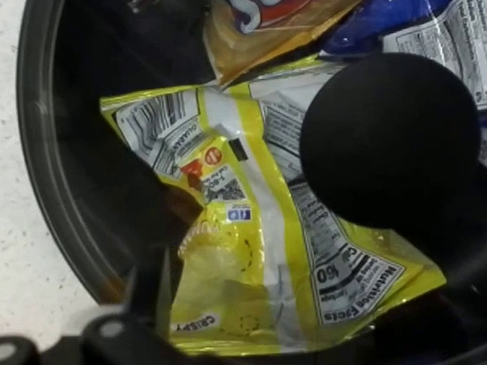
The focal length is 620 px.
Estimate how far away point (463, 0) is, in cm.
25.0
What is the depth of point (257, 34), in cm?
27.3
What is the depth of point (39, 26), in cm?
24.4
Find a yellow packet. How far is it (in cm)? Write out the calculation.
Location: (294, 275)
Opposite edges: (240, 84), (319, 348)
Apparent size = √((319 - 240)² + (348 - 84)²) = 276 px
Physical size ≈ 11.6 cm
Distance from the camera = focal length × physical size / apparent size = 620 × 11.6 / 276 = 26.1 cm
